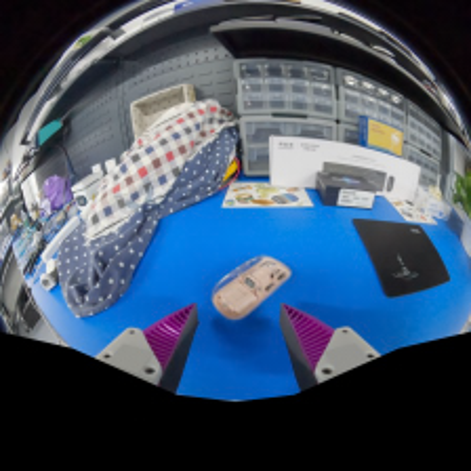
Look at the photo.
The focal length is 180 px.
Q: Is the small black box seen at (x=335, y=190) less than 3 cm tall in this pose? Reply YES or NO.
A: NO
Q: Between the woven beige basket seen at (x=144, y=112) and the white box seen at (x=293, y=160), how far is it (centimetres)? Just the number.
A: 63.3
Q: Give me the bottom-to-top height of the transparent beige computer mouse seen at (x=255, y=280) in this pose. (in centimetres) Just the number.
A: 1.8
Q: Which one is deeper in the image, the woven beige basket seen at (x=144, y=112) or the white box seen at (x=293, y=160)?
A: woven beige basket
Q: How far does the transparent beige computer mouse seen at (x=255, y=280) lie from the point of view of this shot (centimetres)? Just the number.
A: 23.0
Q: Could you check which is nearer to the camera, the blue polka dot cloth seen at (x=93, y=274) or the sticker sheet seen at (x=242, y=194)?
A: blue polka dot cloth
